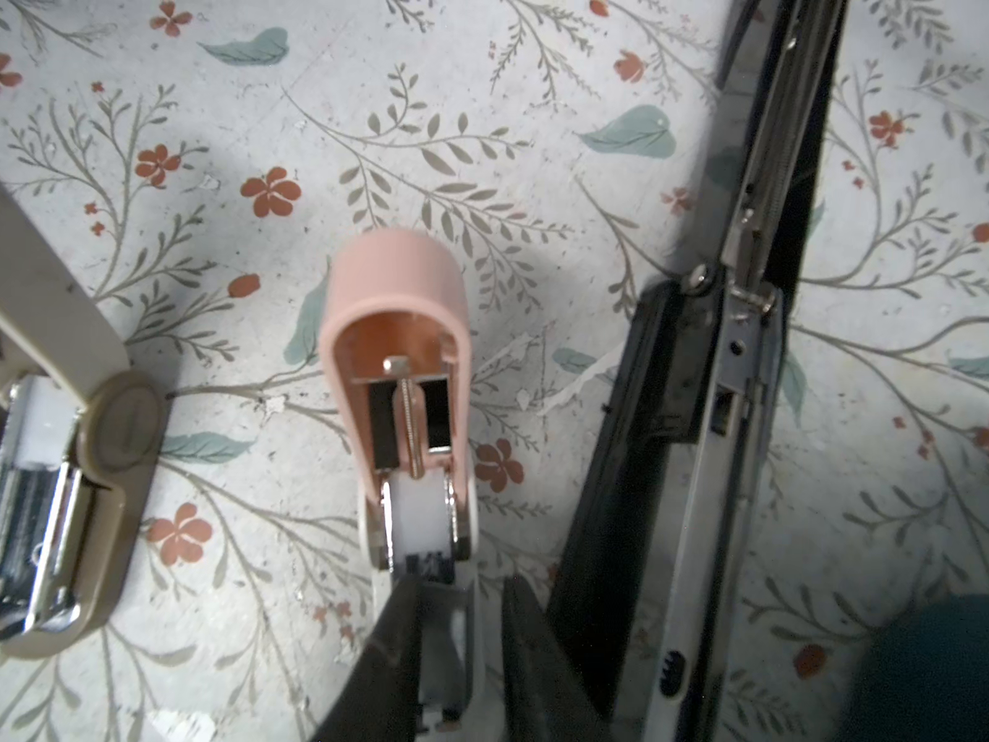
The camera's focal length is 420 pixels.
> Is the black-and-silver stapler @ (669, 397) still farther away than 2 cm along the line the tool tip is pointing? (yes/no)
yes
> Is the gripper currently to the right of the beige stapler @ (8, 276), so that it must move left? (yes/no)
yes
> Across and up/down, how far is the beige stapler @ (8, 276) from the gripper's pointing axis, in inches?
3.1 in to the left and 2.6 in up
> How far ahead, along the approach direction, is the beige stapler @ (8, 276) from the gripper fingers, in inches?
0.4 in
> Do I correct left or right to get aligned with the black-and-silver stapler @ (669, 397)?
right
